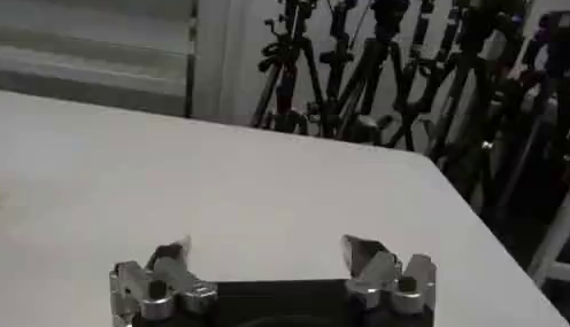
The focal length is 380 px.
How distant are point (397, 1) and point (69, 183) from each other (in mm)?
997

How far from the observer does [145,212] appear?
364 mm

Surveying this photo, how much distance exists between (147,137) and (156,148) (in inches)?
1.67

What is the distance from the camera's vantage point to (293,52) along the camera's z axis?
1.030 m

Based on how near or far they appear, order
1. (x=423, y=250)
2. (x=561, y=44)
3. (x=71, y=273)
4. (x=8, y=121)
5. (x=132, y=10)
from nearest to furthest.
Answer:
(x=71, y=273) → (x=423, y=250) → (x=8, y=121) → (x=561, y=44) → (x=132, y=10)

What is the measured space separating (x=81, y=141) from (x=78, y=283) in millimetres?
269

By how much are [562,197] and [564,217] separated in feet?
0.213

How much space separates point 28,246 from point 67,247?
0.030 m

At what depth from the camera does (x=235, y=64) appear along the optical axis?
151.2 centimetres

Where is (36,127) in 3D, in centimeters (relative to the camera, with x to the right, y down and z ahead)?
(-34.2, -4.9, 50.0)

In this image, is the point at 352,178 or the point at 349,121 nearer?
the point at 352,178

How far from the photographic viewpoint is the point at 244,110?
5.206 ft

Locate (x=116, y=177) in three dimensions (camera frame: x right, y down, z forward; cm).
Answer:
(-19.0, 1.6, 41.8)

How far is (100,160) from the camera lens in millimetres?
445

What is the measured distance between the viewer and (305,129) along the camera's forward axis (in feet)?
3.815

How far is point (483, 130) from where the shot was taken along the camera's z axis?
1143 millimetres

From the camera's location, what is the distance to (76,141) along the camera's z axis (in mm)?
479

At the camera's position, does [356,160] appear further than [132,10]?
No

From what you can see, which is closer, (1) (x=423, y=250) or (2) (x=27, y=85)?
(1) (x=423, y=250)

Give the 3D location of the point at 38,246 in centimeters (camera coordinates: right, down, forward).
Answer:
(-20.2, 6.8, 29.7)

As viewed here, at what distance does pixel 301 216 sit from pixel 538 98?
3.555 ft

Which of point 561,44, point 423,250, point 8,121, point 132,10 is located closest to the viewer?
point 423,250

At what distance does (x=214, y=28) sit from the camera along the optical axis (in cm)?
129.2
